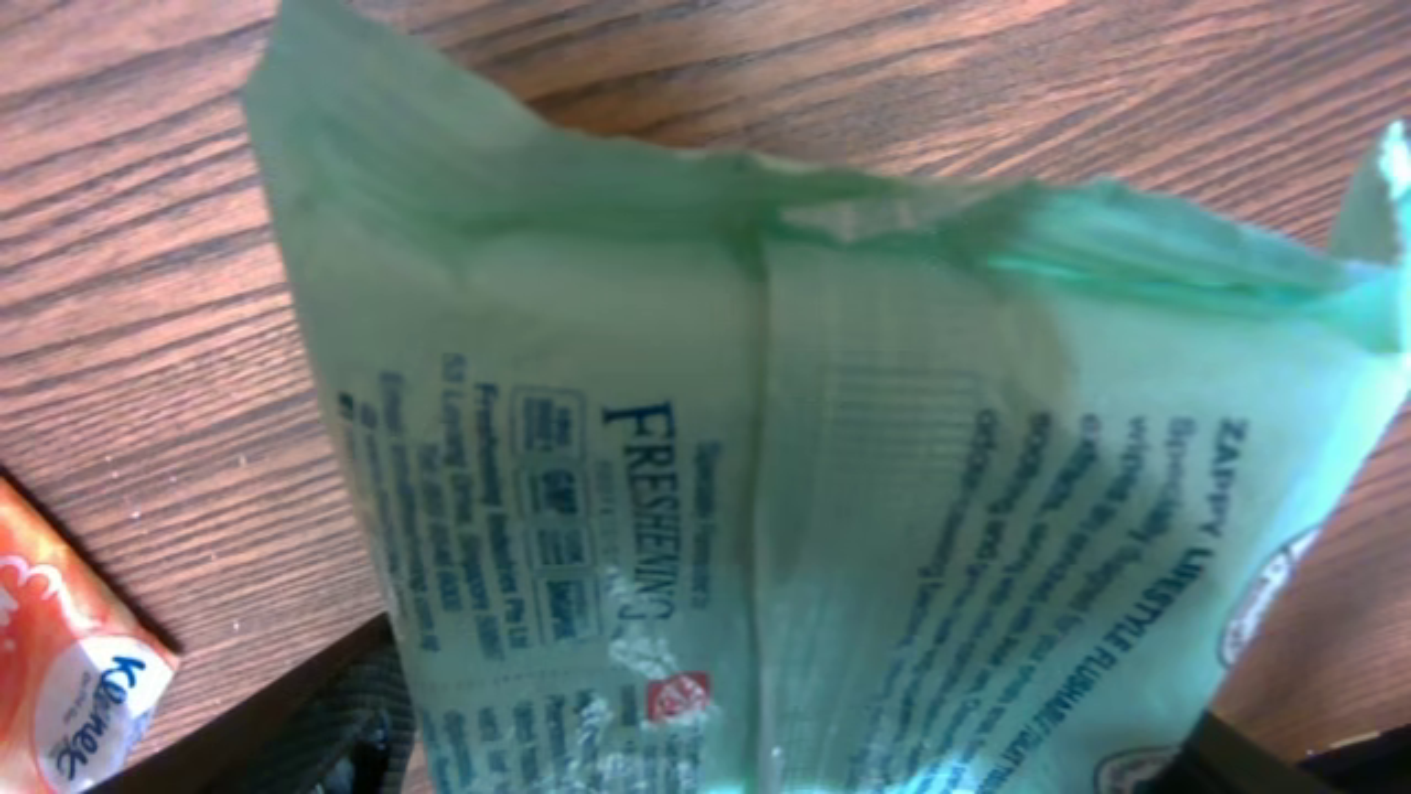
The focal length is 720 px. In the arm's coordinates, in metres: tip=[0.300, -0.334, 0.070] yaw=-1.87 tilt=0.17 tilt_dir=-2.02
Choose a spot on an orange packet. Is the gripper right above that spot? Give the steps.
Orange packet: pixel (84, 664)
Spot straight below the gripper: (648, 391)
Offset right in the image ≈ -0.125 m
Offset up in the image ≈ -0.050 m
Image right, in the arm's axes = (cos(yaw), sin(yaw)) = (cos(-1.87), sin(-1.87)) = (-0.295, -0.956)
Image up, in the arm's axes = (-sin(yaw), cos(yaw)) = (0.956, -0.295)
Move = offset right · image right + offset up · image up = -0.125 · (-0.295, -0.956) + (-0.050) · (0.956, -0.295) = (-0.011, 0.134) m
Goal = tip + move = (0.300, -0.334) + (-0.011, 0.134) = (0.289, -0.200) m
Length of the move = √((-0.011)² + 0.134²) = 0.134 m
Lined up (within 0.02 m)? 0.134 ≥ 0.02, so no
